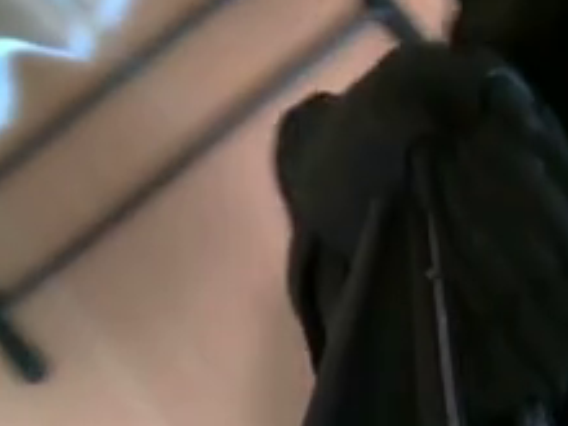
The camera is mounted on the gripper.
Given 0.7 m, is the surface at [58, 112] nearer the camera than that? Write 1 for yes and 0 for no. 0
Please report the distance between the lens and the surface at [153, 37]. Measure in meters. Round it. 1.3 m
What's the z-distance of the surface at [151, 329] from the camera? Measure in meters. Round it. 1.3 m
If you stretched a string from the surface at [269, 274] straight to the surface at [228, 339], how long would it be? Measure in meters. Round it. 0.1 m
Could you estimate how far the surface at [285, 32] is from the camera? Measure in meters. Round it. 1.3 m
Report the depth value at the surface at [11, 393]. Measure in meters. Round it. 1.3 m
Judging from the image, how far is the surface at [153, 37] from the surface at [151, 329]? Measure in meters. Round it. 0.4 m
